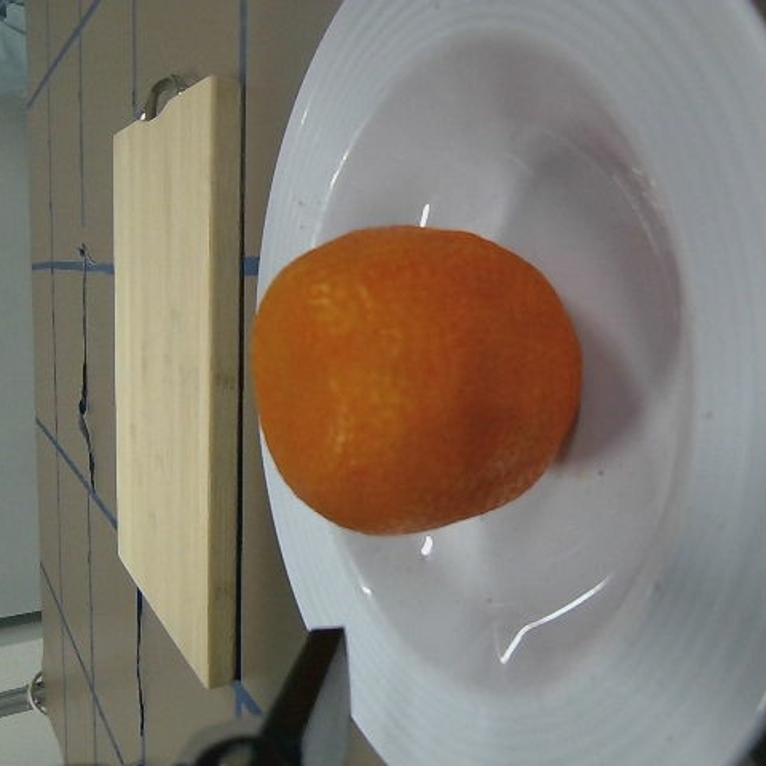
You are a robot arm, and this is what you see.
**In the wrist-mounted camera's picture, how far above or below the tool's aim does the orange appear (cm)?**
Shift 6.5 cm up to line up.

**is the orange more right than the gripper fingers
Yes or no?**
no

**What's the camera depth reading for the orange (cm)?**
I'd estimate 14.2 cm.

